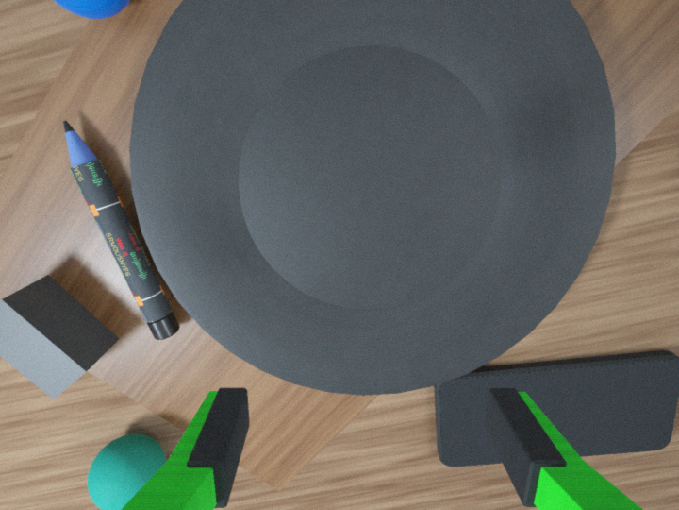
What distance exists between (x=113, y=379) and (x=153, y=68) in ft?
0.60

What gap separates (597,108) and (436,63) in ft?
0.25

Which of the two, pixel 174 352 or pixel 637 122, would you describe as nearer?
pixel 637 122

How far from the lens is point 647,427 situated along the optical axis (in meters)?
0.25

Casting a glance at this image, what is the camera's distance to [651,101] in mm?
200

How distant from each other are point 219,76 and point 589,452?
303 millimetres

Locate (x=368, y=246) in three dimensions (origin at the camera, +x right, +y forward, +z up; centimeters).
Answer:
(1.5, 22.1, 0.4)

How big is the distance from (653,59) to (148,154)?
0.24 m

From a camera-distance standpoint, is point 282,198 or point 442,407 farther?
point 442,407

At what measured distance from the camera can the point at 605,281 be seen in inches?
9.07

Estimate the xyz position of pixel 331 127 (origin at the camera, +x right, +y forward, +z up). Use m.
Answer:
(-0.004, 0.202, 0.063)

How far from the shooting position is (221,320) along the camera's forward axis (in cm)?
22.5

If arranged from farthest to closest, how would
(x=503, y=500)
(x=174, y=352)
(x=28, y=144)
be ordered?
(x=503, y=500)
(x=174, y=352)
(x=28, y=144)

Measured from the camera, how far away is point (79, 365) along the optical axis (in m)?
0.21

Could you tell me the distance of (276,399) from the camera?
25.7 centimetres

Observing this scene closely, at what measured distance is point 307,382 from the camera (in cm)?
23.6

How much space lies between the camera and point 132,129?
19.2 centimetres
